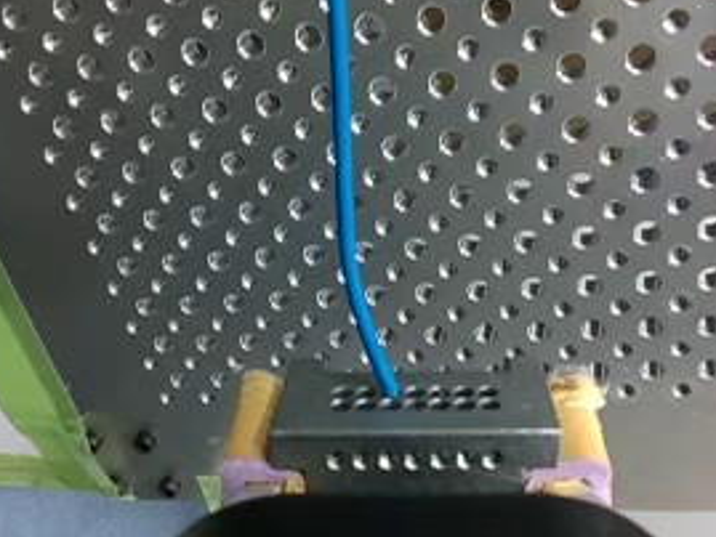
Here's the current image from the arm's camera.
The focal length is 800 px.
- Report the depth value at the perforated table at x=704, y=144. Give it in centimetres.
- I'd estimate 24.4 cm.
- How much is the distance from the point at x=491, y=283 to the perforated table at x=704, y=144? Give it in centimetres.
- Roughly 8.6 cm.
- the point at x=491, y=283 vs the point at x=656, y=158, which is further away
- That's the point at x=491, y=283.
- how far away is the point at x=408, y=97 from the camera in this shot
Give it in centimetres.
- 25.9 cm.
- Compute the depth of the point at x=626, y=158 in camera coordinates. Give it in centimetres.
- Approximately 25.2 cm.
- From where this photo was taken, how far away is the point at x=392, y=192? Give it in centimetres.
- Roughly 27.9 cm.
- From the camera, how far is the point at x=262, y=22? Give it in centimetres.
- Roughly 25.7 cm from the viewpoint.
